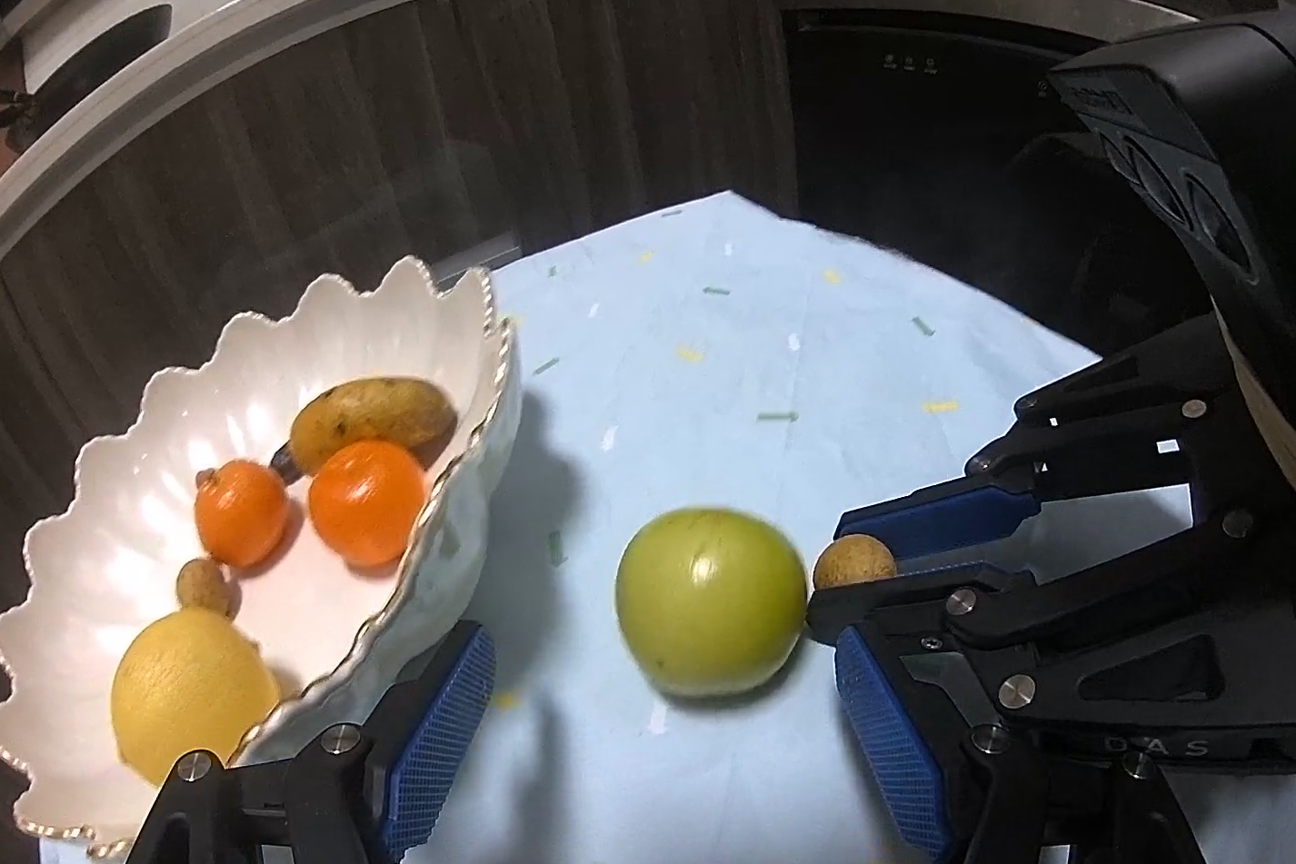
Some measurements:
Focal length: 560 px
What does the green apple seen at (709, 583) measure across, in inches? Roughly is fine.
Roughly 2 in
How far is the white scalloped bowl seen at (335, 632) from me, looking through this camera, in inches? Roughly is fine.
Roughly 6 in
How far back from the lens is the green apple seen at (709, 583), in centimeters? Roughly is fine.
Roughly 12 cm
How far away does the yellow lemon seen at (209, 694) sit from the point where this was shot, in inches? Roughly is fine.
Roughly 4 in
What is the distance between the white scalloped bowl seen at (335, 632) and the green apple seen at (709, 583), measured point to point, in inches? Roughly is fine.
Roughly 5 in
